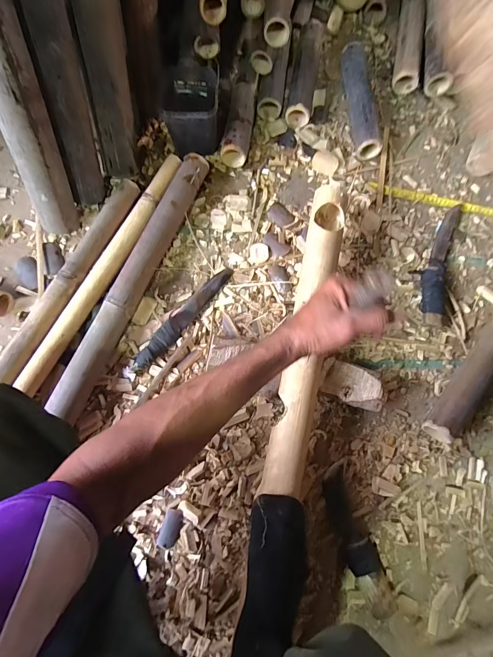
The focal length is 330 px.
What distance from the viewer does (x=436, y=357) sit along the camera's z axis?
65.9cm

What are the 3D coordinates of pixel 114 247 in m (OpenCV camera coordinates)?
(-0.255, -0.156, 0.636)

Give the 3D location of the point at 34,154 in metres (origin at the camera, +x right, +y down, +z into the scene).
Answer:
(-0.344, -0.282, 0.532)

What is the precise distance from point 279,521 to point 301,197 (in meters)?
0.62

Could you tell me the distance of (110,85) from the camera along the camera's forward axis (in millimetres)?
553

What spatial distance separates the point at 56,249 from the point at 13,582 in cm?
62.3

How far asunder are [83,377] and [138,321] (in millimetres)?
139

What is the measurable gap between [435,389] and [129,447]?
1.954 feet

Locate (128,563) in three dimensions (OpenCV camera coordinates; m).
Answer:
(-0.141, 0.281, 0.392)

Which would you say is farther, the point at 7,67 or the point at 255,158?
the point at 255,158

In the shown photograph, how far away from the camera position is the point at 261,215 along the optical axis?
2.317ft

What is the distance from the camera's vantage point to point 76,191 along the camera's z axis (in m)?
0.65

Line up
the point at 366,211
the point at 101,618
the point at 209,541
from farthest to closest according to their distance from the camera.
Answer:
the point at 366,211 → the point at 209,541 → the point at 101,618

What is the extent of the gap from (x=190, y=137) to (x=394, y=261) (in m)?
0.50

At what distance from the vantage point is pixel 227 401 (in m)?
0.34

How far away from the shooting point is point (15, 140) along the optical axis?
20.30 inches

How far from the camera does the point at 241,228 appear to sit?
0.70 meters

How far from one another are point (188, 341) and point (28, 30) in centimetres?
51.0

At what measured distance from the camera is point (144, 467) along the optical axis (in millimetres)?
301

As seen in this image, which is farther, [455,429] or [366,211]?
[366,211]

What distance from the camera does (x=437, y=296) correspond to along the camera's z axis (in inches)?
25.59

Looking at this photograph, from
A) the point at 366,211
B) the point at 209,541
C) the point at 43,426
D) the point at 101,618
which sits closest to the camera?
the point at 101,618

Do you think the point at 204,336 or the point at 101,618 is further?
the point at 204,336
